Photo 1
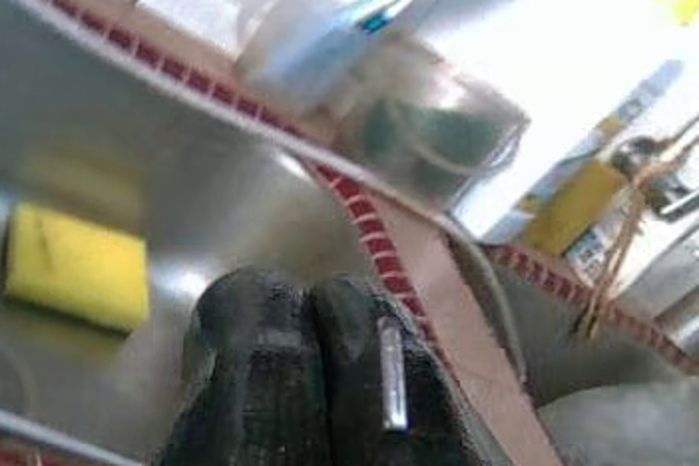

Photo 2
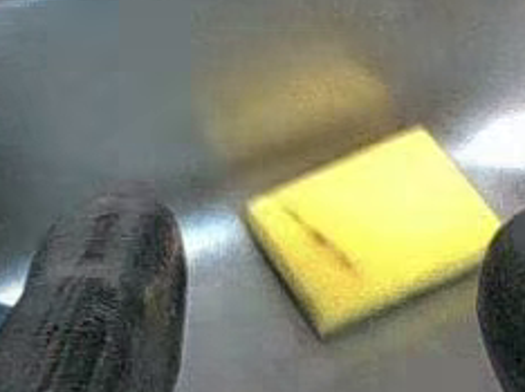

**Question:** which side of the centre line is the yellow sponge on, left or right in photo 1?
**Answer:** left

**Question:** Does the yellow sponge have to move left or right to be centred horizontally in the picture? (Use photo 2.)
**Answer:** left

